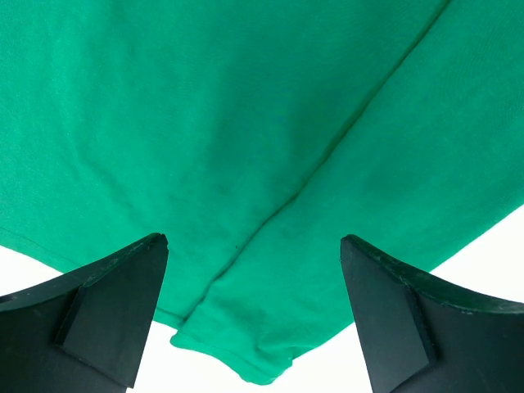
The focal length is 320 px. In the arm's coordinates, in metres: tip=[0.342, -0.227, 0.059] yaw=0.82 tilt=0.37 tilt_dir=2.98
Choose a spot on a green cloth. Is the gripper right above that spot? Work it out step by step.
Green cloth: at (255, 131)
Where the gripper would land: (267, 193)
Gap right in the picture ≈ -0.006 m
Gap up in the picture ≈ 0.036 m
Picture right, in the arm's axes = (cos(yaw), sin(yaw)) = (cos(0.82), sin(0.82)) = (0.682, 0.731)
Picture up, in the arm's axes = (-sin(yaw), cos(yaw)) = (-0.731, 0.682)
Move = gap right · picture right + gap up · picture up = -0.006 · (0.682, 0.731) + 0.036 · (-0.731, 0.682) = (-0.030, 0.020) m
Goal = tip + move = (0.342, -0.227) + (-0.030, 0.020) = (0.312, -0.207) m
Length of the move = √((-0.030)² + 0.020²) = 0.036 m
Lined up (within 0.02 m)? 0.036 ≥ 0.02, so no
